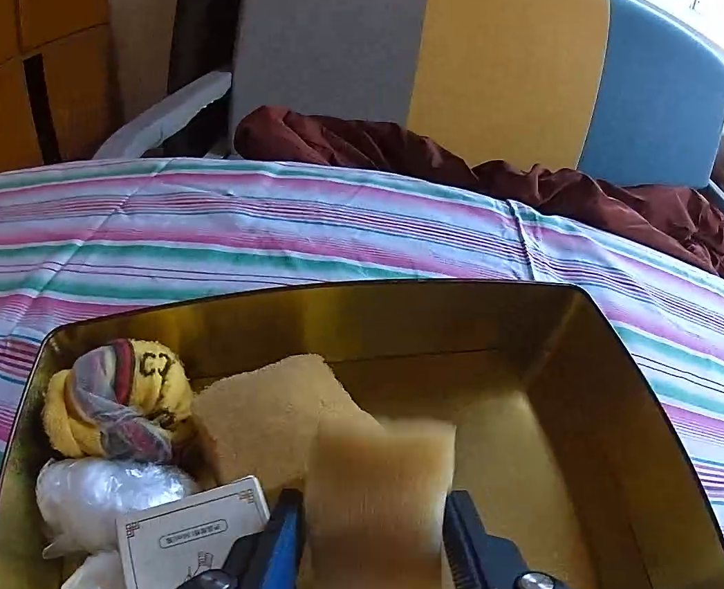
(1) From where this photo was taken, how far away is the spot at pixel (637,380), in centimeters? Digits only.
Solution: 16.2
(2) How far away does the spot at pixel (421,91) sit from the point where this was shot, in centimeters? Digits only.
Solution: 79.0
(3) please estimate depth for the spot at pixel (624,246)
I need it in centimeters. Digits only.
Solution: 37.0
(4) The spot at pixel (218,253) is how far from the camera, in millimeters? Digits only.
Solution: 287
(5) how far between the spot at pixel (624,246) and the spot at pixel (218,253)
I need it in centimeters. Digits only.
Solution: 37.1
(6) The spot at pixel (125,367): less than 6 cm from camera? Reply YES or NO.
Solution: NO
